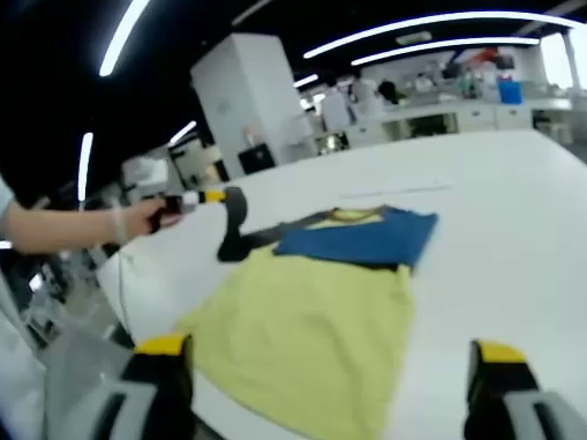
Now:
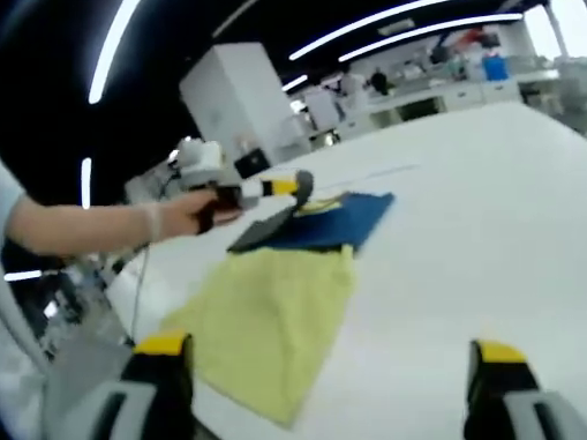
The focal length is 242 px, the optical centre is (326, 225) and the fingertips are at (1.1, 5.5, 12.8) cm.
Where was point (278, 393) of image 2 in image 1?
[348, 420]
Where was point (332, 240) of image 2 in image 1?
[383, 257]
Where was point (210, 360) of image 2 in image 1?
[239, 374]
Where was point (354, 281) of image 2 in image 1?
[412, 300]
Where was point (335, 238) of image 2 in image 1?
[384, 254]
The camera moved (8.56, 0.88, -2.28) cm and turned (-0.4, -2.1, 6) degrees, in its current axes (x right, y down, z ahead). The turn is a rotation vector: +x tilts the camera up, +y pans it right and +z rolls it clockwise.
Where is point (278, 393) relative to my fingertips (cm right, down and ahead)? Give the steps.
Same point in image 1: (348, 420)
Lens distortion: too large to triangulate
Depth ≈ 18.0 cm
Right of the camera ≈ -4.4 cm
Down from the camera ≈ 15.3 cm
From the fingertips = (right, down, depth) - fingertips = (-4.4, 15.3, 18.0) - (1.1, 5.5, 12.8) = (-5.5, 9.8, 5.2) cm
Between the fingers? no
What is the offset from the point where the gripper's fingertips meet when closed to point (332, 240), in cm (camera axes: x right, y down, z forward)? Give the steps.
Same point in image 1: (383, 257)
Lens distortion: small
With the camera's turn undone = (383, 257) rotated by (0.4, 2.1, -6) degrees = (395, 249)
Shift in x = 395 - 332 = 63 px
Pixels from centre = 395 - 326 = 69 px
Depth = (focal length * move right - pixels from centre * move ahead) / shift = (242 * 8.56 - 69 * (-2.28)) / 63 = (2071.52 - (-157.32)) / 63 = 2228.84 / 63 = 35.4 cm
Right of the camera = (x - centre x) * depth / focal length = (332 - 326) * 35.4 / 242 = 0.9 cm
Down from the camera = (y - centre y) * depth / focal length = (240 - 225) * 35.4 / 242 = 2.2 cm
From the fingertips = (right, down, depth) - fingertips = (0.9, 2.2, 35.4) - (1.1, 5.5, 12.8) = (-0.2, -3.3, 22.6) cm
Between the fingers? no
